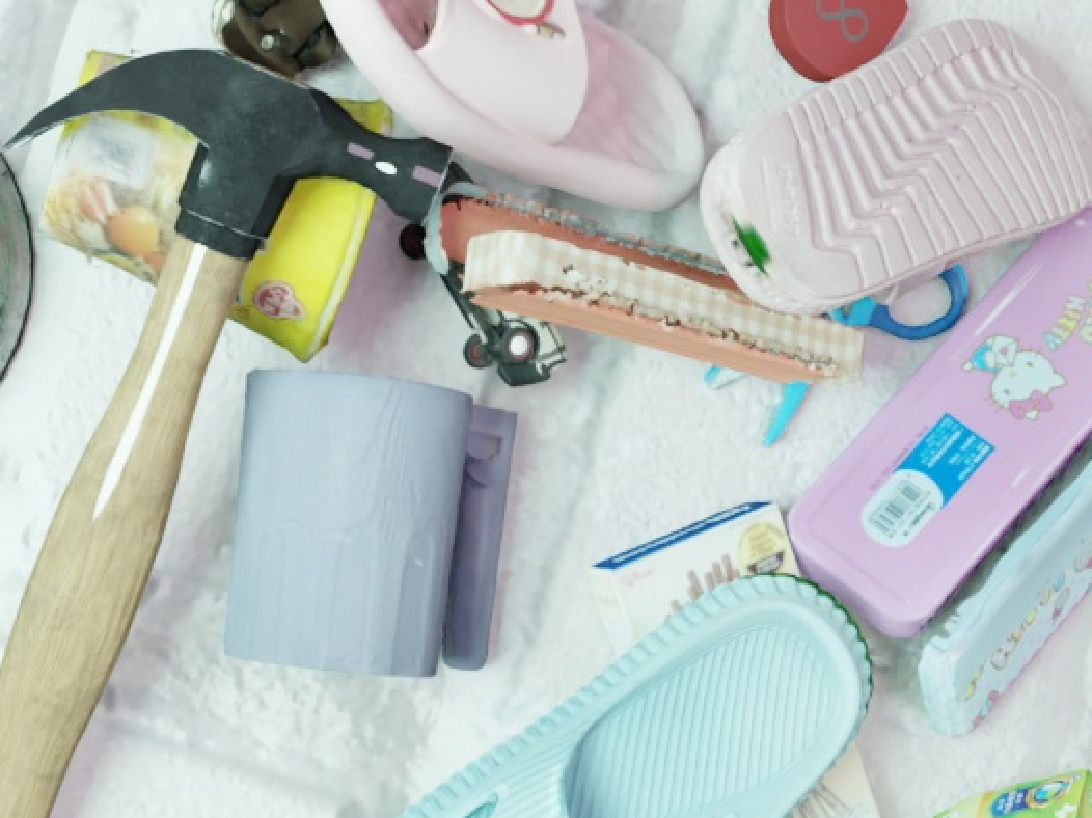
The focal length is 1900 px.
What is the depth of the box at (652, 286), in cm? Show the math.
Opposite edges: (440, 233), (856, 373)
True size ~ 16.6 cm
Size in the image = sqrt((856 - 440)**2 + (373 - 233)**2) = 439 px
Depth = focal length * true size / size in the image = 1900 * 16.6 / 439 = 71.8 cm
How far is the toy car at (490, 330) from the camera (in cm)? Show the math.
Opposite edges: (439, 173), (553, 373)
True size ~ 8.8 cm
Size in the image = sqrt((553 - 439)**2 + (373 - 173)**2) = 230 px
Depth = focal length * true size / size in the image = 1900 * 8.8 / 230 = 72.7 cm
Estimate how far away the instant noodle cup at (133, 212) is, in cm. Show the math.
Opposite edges: (41, 141), (360, 252)
True size ~ 12.0 cm
Size in the image = sqrt((360 - 41)**2 + (252 - 141)**2) = 338 px
Depth = focal length * true size / size in the image = 1900 * 12.0 / 338 = 67.5 cm
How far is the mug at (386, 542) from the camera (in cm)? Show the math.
Opposite edges: (369, 376), (369, 676)
True size ~ 11.1 cm
Size in the image = 676 - 376 = 300 px
Depth = focal length * true size / size in the image = 1900 * 11.1 / 300 = 70.3 cm
